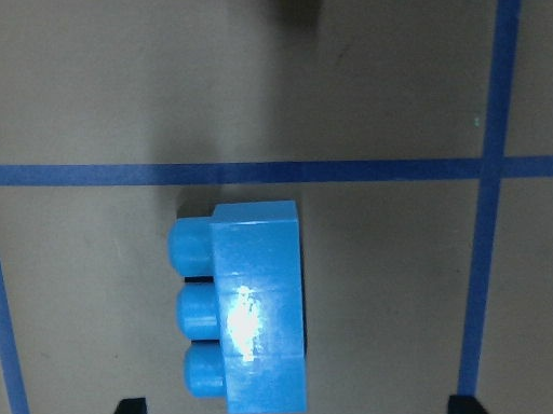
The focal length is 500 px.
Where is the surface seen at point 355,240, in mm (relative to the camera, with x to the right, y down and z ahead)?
(37, 16, 237)

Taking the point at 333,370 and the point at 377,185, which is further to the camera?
the point at 333,370

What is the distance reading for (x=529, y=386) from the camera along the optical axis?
26.1 centimetres

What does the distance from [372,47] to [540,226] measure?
115mm

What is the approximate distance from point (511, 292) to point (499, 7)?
0.131m

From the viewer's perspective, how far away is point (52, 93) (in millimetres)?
216

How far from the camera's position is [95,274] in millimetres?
239

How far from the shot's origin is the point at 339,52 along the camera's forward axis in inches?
8.46

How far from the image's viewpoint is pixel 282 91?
0.219 meters

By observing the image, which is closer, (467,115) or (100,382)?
(467,115)

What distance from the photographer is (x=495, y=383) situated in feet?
0.853

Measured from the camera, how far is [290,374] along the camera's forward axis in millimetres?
219

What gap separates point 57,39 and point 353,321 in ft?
0.612

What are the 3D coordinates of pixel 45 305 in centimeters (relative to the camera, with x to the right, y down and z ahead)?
(-11.4, 4.9, 24.3)

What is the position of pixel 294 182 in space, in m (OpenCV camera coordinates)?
(0.008, -0.011, 0.229)

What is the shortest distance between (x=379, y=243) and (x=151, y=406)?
147mm

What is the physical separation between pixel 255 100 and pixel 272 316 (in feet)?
0.306

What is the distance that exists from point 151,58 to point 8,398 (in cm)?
19.2

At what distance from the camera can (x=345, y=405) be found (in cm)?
26.2

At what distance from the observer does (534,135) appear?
0.226 meters

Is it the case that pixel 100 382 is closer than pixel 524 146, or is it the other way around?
pixel 524 146
